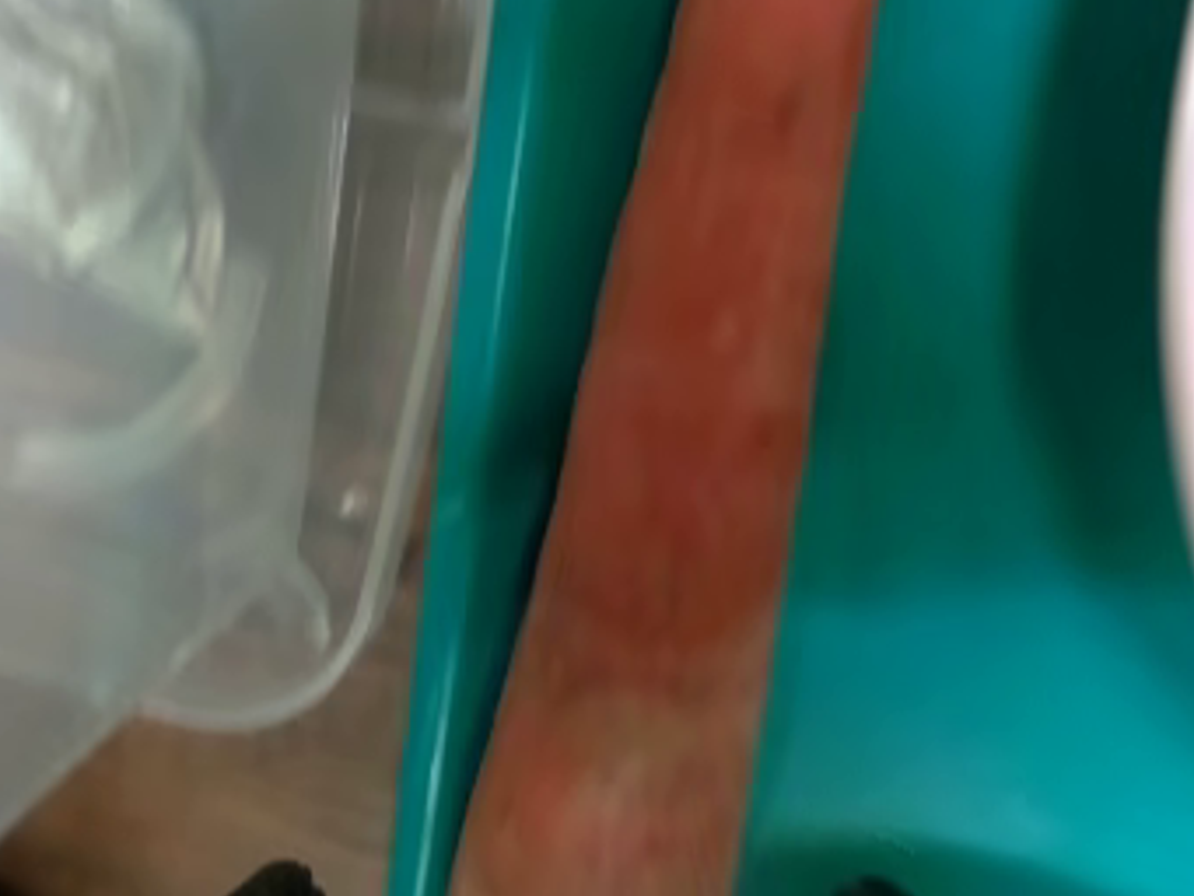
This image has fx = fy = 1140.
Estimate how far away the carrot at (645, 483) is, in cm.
10.4
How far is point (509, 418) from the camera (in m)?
0.11
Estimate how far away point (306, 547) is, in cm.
13.0
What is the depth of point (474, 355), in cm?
11.0
